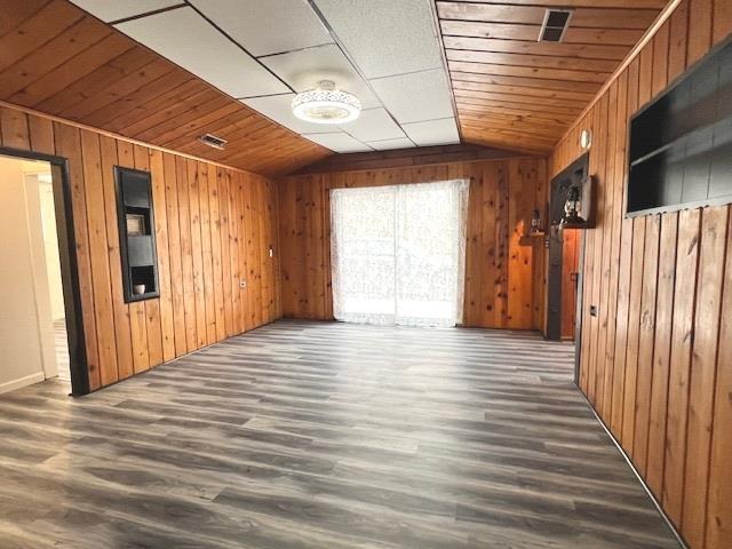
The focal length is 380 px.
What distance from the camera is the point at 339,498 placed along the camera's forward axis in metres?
1.92

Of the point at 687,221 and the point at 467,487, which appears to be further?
the point at 467,487

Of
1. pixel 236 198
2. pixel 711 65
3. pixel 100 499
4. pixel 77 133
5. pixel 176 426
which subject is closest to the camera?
pixel 711 65

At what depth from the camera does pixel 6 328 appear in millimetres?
3477

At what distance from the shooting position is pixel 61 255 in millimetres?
3150

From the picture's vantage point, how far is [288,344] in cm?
477

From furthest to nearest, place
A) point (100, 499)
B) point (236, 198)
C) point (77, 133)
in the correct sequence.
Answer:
1. point (236, 198)
2. point (77, 133)
3. point (100, 499)

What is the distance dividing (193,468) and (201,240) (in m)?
3.09

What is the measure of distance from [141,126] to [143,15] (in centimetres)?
168

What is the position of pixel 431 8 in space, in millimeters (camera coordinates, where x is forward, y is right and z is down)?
(2010, 348, -1407)

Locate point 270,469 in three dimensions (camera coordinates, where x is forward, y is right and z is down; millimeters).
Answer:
(2174, -547, 1116)

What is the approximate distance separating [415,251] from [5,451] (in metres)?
4.64

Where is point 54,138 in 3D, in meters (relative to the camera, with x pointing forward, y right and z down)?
(3.02, -2.48, -1.08)

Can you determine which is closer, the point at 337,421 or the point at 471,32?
the point at 471,32

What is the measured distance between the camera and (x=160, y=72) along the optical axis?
272 centimetres

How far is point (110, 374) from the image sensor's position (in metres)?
3.50

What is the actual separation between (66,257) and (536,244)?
5199mm

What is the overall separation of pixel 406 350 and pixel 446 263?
1649mm

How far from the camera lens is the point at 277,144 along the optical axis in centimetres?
473

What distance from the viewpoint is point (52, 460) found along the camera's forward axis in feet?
7.54

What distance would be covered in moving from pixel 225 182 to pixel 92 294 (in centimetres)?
231

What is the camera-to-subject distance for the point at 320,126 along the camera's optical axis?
13.9 feet

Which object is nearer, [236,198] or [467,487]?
[467,487]
